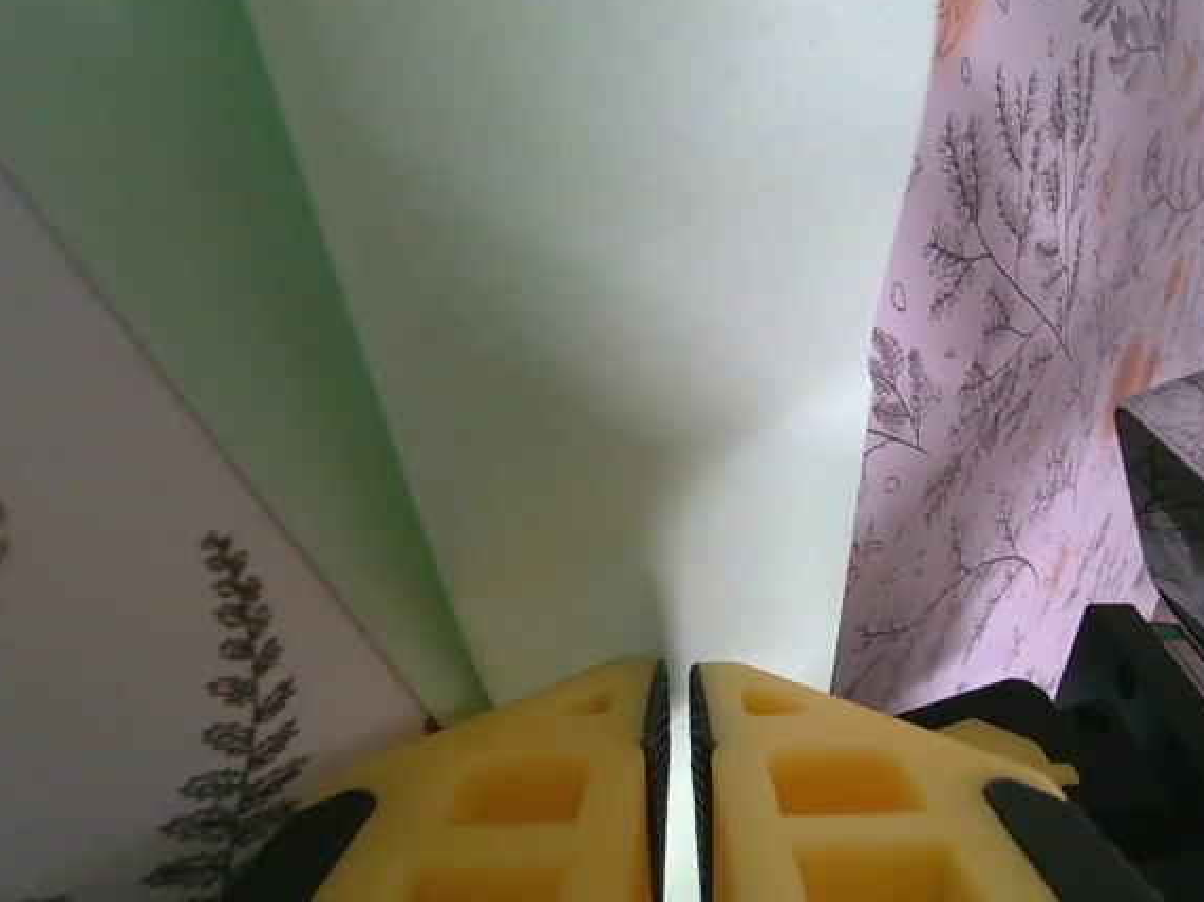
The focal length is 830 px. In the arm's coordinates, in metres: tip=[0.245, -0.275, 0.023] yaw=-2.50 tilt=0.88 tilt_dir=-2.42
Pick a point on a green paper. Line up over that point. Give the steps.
Green paper: at (129, 108)
Spot straight below the gripper: (657, 684)
Error right in the picture ≈ -0.039 m
Error up in the picture ≈ 0.065 m
Picture right, in the arm's axes = (cos(yaw), sin(yaw)) = (cos(-2.50), sin(-2.50)) = (-0.801, -0.598)
Picture up, in the arm's axes = (-sin(yaw), cos(yaw)) = (0.598, -0.801)
Move = error right × picture right + error up × picture up = -0.039 × (-0.801, -0.598) + 0.065 × (0.598, -0.801) = (0.070, -0.029) m
New position = tip + move = (0.245, -0.275) + (0.070, -0.029) = (0.315, -0.304) m
Distance to move = √(0.070² + (-0.029)²) = 0.076 m
Already lined up (within 0.02 m)? 0.076 ≥ 0.02, so no
